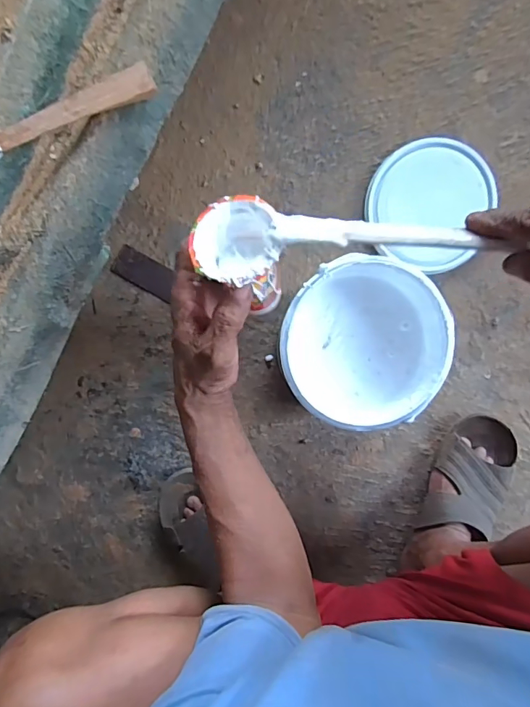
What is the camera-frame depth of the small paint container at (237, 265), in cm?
36.8
